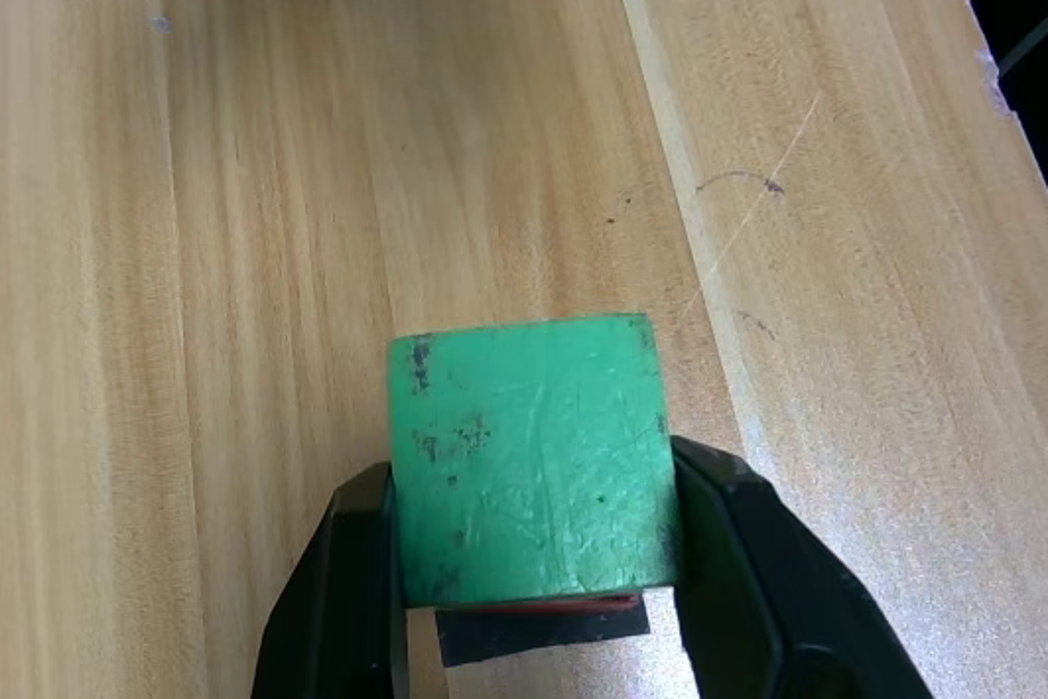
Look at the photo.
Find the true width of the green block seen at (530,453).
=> 3.9 centimetres
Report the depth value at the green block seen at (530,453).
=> 11.0 centimetres
